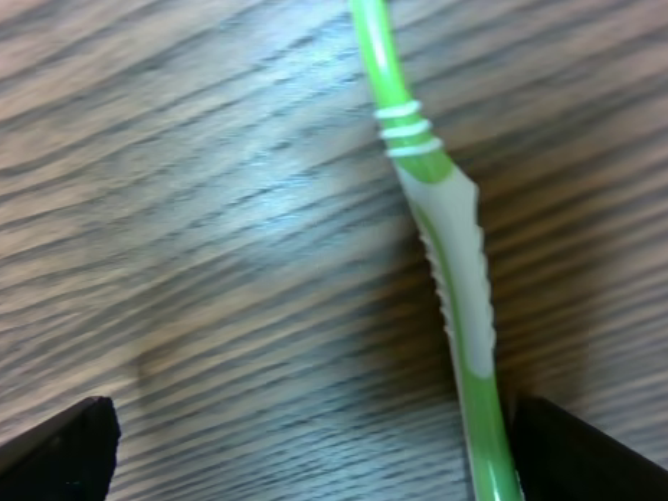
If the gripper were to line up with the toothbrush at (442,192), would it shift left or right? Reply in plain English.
That's right.

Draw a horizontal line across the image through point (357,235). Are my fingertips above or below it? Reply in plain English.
In the image, the fingertips are below point (357,235).

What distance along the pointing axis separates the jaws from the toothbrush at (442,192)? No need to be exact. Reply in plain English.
I'd say 12 mm.

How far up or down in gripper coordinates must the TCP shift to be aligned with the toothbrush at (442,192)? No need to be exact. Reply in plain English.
Shift 45 mm up.

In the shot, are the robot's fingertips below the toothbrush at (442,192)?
Yes.

